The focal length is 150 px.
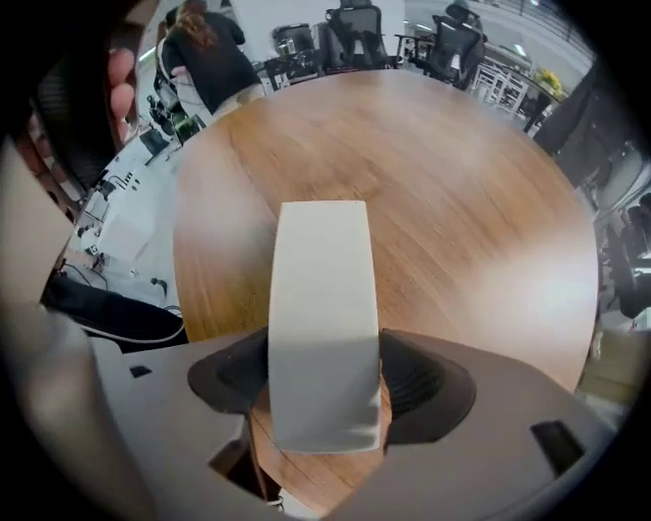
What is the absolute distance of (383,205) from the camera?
13.1cm

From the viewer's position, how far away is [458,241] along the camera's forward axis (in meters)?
0.111

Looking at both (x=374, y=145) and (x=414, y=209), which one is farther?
(x=374, y=145)

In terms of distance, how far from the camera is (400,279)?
0.107m

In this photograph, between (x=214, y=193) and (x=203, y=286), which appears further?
(x=214, y=193)

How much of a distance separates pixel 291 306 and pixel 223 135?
0.403 meters

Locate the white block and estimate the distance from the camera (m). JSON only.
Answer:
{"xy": [323, 285], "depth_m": 0.073}

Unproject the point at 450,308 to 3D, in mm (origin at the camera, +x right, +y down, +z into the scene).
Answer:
(93, 38, 95)

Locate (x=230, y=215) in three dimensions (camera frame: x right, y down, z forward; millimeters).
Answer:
(-109, -49, 155)

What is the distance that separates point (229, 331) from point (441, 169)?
277 mm

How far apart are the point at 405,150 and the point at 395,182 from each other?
68 millimetres

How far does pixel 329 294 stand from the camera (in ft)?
0.237

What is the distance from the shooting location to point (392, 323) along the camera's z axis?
0.322 ft

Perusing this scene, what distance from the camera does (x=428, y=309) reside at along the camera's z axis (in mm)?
97

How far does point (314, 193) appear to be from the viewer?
146mm

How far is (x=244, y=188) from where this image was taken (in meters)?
0.166

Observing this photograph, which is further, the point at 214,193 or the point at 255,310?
the point at 214,193

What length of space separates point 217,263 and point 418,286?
0.598 ft
